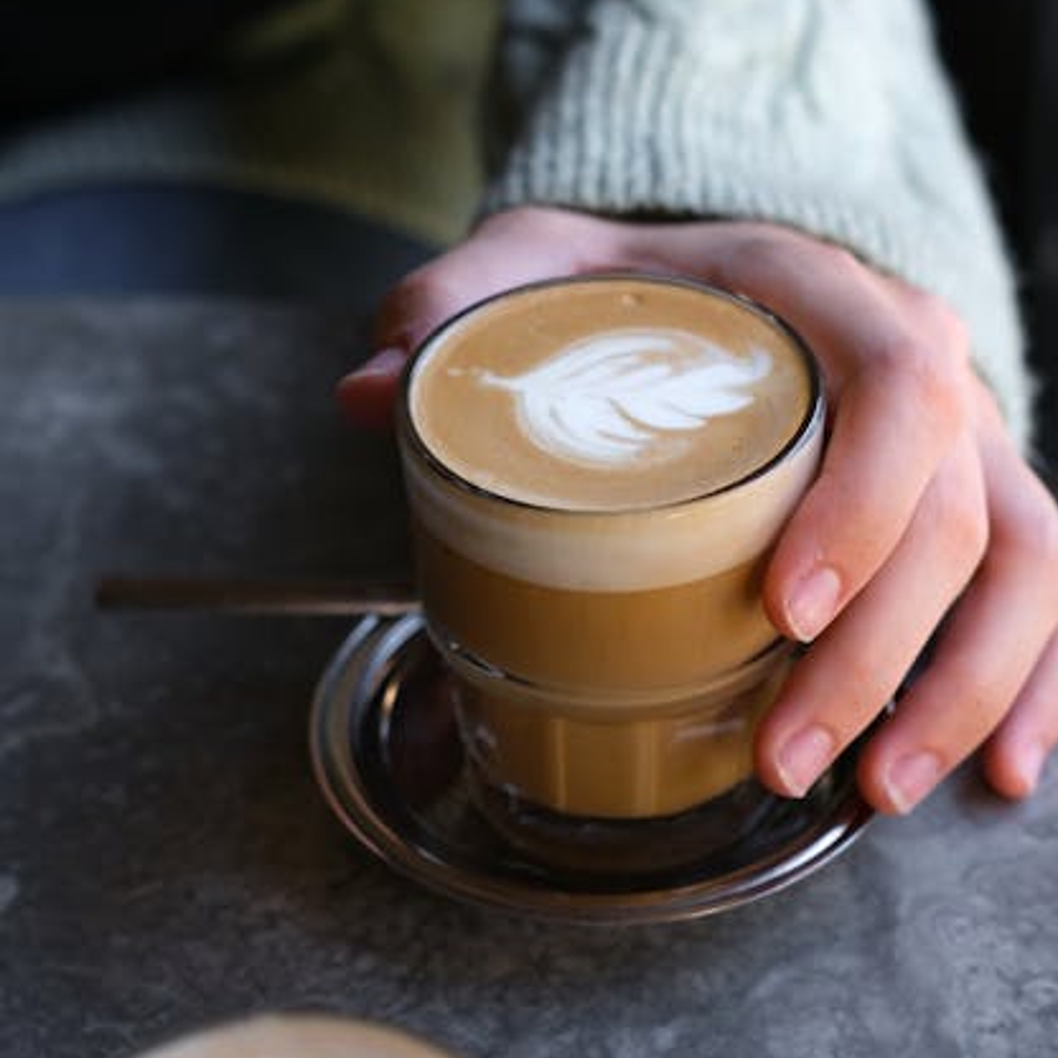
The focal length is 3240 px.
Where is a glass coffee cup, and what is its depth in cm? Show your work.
Position in the image: (609, 555)
Edge pixels: (609, 275), (609, 865)
Size in the image = 865 - 275 = 590 px
True size: about 11.5 cm
Distance from the camera = focal length * true size / size in the image = 3240 * 11.5 / 590 = 63.2 cm
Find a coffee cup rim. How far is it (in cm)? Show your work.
Position in the image: (626, 509)
Edge pixels: (398, 413), (825, 387)
Size in the image = sqrt((825 - 398)^2 + (413 - 387)^2) = 428 px
True size: about 8.3 cm
Distance from the camera = focal length * true size / size in the image = 3240 * 8.3 / 428 = 62.8 cm
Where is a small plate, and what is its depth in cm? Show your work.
Position in the image: (469, 855)
Edge pixels: (311, 733), (815, 871)
Size in the image = sqrt((815 - 311)^2 + (871 - 733)^2) = 523 px
True size: about 10.5 cm
Distance from the camera = focal length * true size / size in the image = 3240 * 10.5 / 523 = 65.0 cm
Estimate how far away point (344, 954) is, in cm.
61.9
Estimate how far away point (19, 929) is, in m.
0.625
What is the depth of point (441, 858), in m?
0.637
